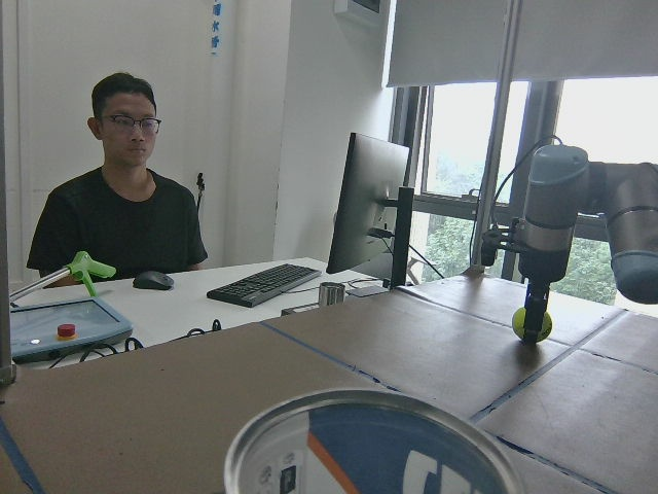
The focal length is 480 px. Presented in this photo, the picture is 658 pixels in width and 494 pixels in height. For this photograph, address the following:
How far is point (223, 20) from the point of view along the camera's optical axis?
8.226 feet

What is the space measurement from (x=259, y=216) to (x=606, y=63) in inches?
74.30

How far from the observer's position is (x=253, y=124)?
8.453 ft

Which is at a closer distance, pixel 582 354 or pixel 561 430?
pixel 561 430

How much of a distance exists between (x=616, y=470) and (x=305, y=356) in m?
0.40

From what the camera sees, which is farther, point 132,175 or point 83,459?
point 132,175

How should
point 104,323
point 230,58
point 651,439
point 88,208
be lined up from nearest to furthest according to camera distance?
point 651,439 < point 104,323 < point 88,208 < point 230,58

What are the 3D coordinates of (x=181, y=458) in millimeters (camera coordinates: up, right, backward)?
(-196, -139, -450)

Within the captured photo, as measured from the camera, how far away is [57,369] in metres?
0.59

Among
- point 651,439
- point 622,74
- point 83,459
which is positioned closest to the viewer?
point 83,459

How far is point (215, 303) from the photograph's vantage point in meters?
1.24

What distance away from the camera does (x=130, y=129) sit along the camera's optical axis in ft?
4.44

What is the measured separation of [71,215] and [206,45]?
1.70 metres

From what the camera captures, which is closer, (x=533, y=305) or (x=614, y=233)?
(x=614, y=233)

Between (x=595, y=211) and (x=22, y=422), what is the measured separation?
78.6 centimetres

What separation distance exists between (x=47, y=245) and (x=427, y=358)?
1.14 m

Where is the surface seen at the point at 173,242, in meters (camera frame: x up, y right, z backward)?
(0.024, -0.506, -1.549)

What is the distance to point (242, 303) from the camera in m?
1.24

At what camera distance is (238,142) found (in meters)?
2.67

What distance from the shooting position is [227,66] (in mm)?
2586

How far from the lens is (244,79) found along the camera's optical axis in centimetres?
259.2

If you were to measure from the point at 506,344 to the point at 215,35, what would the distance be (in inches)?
91.34

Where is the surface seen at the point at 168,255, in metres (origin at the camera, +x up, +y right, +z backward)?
(-0.019, -0.517, -1.533)
